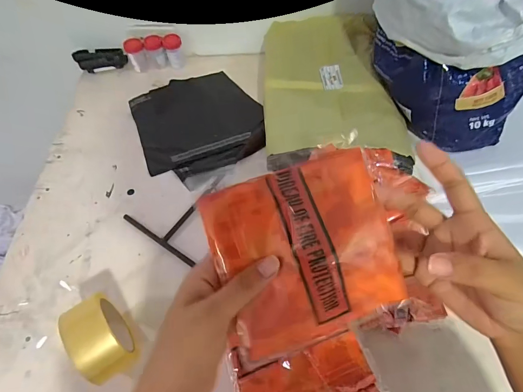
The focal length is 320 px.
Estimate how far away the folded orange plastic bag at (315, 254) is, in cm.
22.2
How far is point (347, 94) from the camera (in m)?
0.619
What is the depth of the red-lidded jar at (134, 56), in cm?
74.3
